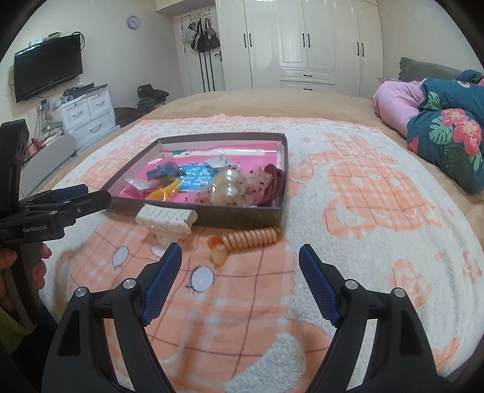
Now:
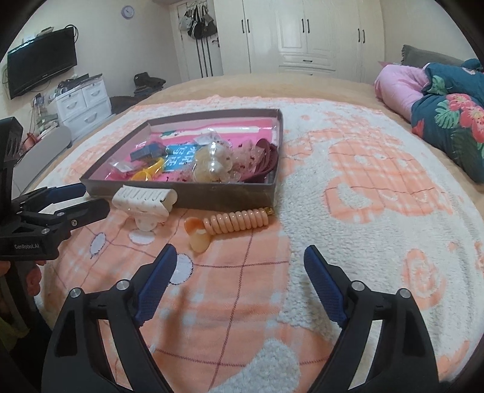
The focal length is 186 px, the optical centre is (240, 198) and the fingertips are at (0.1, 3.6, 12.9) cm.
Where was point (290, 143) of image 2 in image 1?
[293, 166]
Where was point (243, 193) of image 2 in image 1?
[257, 215]
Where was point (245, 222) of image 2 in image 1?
[257, 239]
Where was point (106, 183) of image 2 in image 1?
[125, 200]
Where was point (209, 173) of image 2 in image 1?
[227, 197]
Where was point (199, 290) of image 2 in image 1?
[221, 296]
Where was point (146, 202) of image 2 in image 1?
[170, 221]
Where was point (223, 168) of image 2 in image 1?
[238, 193]
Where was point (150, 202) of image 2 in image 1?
[174, 221]
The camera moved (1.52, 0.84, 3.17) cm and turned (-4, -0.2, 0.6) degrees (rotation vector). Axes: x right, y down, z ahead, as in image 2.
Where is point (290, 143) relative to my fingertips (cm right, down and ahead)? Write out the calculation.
Same point in image 1: (293, 166)
Lens distortion: small
Corrected for the turn = (293, 166) rotated by (4, 0.2, -0.6) degrees = (294, 152)
Disparity in y = 152 - 143 = 9 px, too small to triangulate
Depth ≈ 27.7 cm
Right of the camera ≈ 7.9 cm
Down from the camera ≈ -8.7 cm
Offset = (right, down, depth) - fingertips = (7.9, -8.7, 27.7) - (0.1, 3.6, 12.9) = (7.8, -12.3, 14.8) cm
Is that point where the fingertips would close? no
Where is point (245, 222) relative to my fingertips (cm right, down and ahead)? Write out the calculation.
Same point in image 1: (257, 239)
Lens distortion: small
Corrected for the turn = (257, 239) rotated by (4, 0.2, -0.6) degrees = (258, 225)
Disparity in x = 258 - 245 = 13 px
Pixels from centre = 258 - 240 = 18 px
Depth = (focal length · move right - pixels from centre · move ahead) / disparity = (186 · 1.52 - 18 · 3.17) / 13 = (282.72 - 57.06) / 13 = 225.66 / 13 = 17.4 cm
Right of the camera = (x - centre x) · depth / focal length = (245 - 240) · 17.4 / 186 = 0.5 cm
Down from the camera = (y - centre y) · depth / focal length = (222 - 198) · 17.4 / 186 = 2.2 cm
Offset = (right, down, depth) - fingertips = (0.5, 2.2, 17.4) - (0.1, 3.6, 12.9) = (0.4, -1.4, 4.5) cm
Is that point where the fingertips would close? no
